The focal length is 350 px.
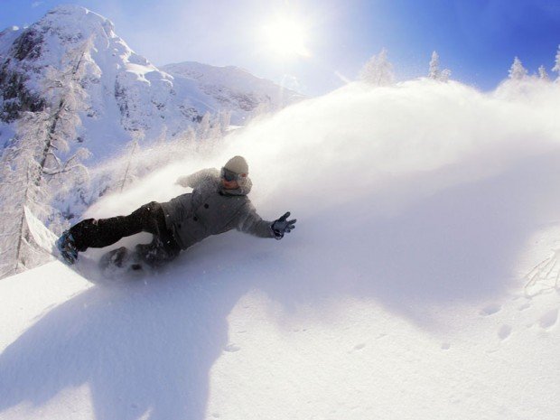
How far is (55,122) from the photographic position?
14.2 m

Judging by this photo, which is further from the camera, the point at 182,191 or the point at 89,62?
the point at 89,62

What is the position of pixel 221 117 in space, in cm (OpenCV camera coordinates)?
(-1214, -1920, 7244)

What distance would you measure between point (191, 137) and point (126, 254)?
50.3 metres

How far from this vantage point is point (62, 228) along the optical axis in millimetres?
20312

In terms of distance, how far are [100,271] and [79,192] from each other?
6723cm

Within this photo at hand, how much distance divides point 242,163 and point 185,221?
895 mm

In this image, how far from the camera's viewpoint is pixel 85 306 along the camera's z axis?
10.6ft

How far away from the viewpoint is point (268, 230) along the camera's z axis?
3.61 metres

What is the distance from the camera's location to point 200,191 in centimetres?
394

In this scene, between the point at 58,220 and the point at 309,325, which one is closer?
the point at 309,325

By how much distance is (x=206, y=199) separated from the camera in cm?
385

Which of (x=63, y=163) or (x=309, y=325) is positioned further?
(x=63, y=163)

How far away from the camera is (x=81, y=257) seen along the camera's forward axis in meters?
3.46

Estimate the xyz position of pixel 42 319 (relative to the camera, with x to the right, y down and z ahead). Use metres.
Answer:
(-2.17, 0.99, 3.16)

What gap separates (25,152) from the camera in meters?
13.3

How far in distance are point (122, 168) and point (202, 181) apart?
3209 cm

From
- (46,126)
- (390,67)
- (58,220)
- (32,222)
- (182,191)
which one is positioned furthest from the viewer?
(390,67)

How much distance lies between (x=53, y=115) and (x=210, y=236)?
44.8ft

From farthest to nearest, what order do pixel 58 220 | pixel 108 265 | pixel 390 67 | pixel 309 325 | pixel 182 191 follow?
pixel 390 67 > pixel 58 220 > pixel 182 191 > pixel 108 265 > pixel 309 325

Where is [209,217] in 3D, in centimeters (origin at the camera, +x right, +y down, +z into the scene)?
(-78, 8, 383)

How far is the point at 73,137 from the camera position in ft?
48.8

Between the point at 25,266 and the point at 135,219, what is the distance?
1268cm
